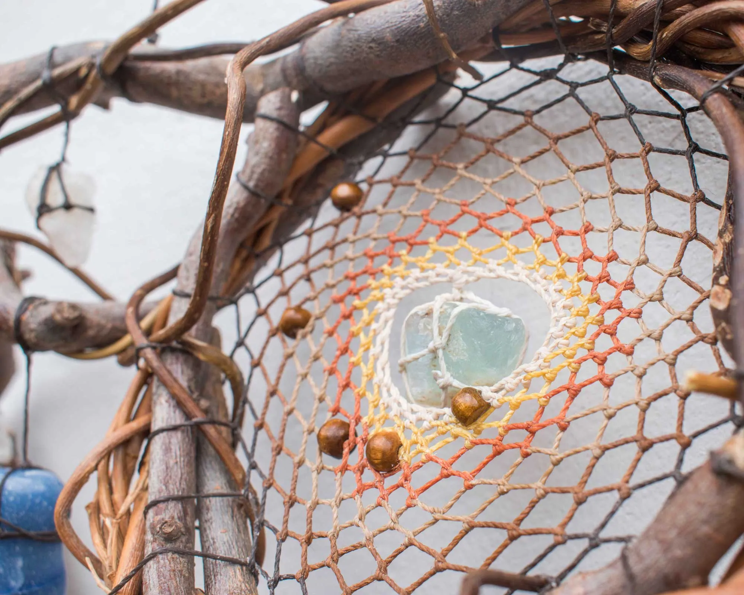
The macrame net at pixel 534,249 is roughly 14.0 cm across.
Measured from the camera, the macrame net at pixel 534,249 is 20.7 cm away.
